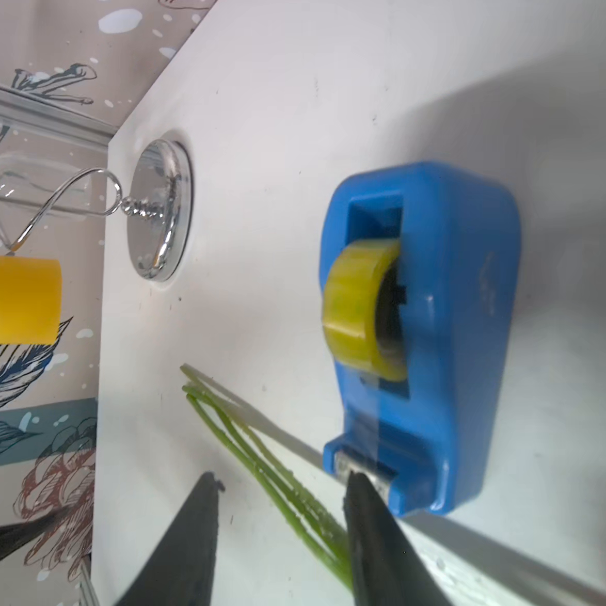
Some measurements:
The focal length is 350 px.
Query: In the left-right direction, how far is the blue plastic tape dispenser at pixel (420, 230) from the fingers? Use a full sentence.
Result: With respect to the gripper tips, the lateral displacement of the blue plastic tape dispenser is 41 millimetres right.
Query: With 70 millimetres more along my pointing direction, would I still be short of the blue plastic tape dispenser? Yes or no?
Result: no
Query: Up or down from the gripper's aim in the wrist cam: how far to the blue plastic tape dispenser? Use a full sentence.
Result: In gripper coordinates, the vertical delta from the gripper's pointing axis to the blue plastic tape dispenser is 57 millimetres up.
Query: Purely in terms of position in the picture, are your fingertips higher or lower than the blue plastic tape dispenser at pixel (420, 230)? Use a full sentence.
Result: In the picture, the fingertips appear lower than the blue plastic tape dispenser at pixel (420, 230).
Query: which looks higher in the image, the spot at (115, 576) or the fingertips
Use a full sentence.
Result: In the image, the fingertips appear higher than the spot at (115, 576).
